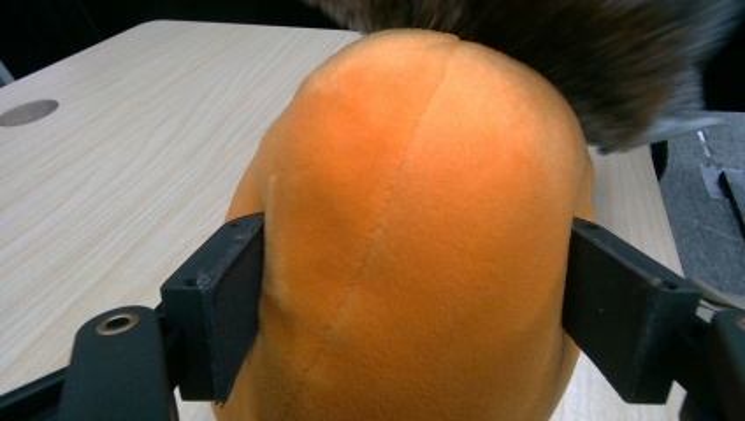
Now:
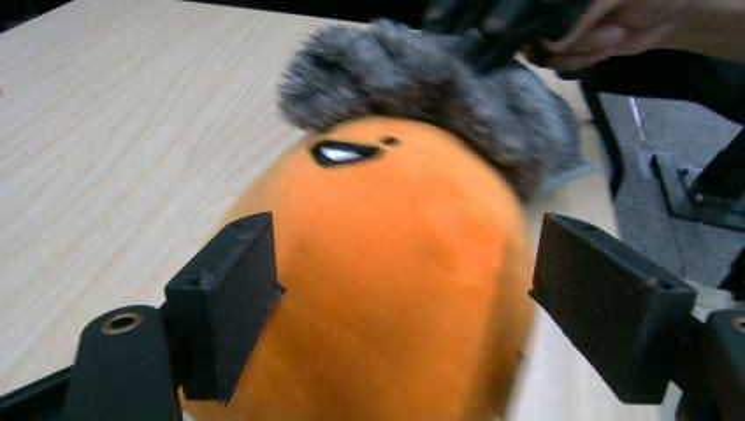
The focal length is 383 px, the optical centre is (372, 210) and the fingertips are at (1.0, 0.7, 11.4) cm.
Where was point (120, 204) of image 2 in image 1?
[144, 200]
